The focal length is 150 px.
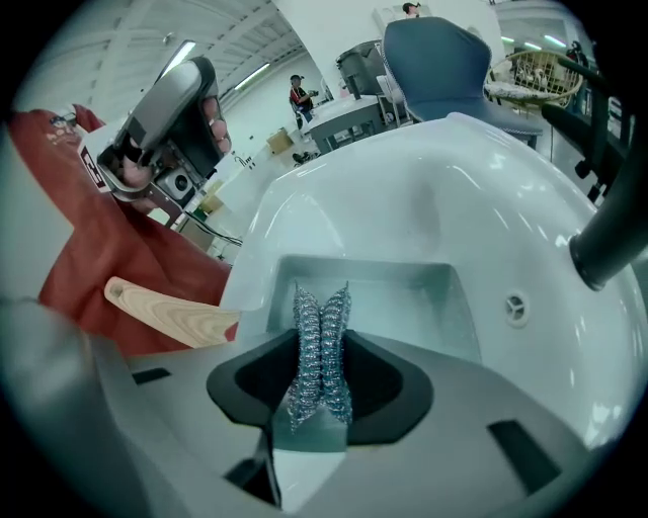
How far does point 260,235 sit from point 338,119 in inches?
32.62

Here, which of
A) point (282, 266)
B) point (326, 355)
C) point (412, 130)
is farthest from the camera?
point (412, 130)

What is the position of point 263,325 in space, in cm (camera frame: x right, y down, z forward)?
(-4.7, 5.3, 10.8)

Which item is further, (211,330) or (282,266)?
(282,266)

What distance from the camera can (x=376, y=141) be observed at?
0.709 ft

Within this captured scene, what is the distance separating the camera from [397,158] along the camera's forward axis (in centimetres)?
18.2

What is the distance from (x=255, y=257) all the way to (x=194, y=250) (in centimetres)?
14.5

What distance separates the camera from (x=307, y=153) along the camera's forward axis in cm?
273.1

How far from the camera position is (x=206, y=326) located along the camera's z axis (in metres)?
0.089

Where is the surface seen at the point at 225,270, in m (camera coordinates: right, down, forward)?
(-0.187, 0.027, 0.260)

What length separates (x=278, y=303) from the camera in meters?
0.129

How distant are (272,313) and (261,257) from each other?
0.268 ft

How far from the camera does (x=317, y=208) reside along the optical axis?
0.672 feet

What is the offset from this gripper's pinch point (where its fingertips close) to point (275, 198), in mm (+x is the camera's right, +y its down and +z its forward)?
(-76, -152, 140)

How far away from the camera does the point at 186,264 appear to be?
199 mm

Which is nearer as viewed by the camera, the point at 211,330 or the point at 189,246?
the point at 211,330

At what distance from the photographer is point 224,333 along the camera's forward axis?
9.3 centimetres

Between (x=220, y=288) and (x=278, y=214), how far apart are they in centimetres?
16.4

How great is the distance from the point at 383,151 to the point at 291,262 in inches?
8.42

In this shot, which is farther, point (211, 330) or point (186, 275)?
point (186, 275)

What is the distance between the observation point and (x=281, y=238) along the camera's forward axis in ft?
0.624

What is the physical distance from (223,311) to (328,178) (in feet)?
0.718

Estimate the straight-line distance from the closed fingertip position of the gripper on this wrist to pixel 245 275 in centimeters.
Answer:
10.7

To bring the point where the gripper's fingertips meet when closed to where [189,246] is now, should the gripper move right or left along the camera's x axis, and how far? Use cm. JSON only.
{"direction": "left", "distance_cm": 22.3}

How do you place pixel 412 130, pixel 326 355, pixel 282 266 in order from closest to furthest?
pixel 326 355 → pixel 282 266 → pixel 412 130

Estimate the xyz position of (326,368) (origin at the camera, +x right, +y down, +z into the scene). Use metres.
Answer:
(0.001, 0.058, 0.069)

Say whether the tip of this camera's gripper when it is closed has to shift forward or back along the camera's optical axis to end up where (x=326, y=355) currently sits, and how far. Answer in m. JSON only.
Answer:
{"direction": "back", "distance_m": 0.034}
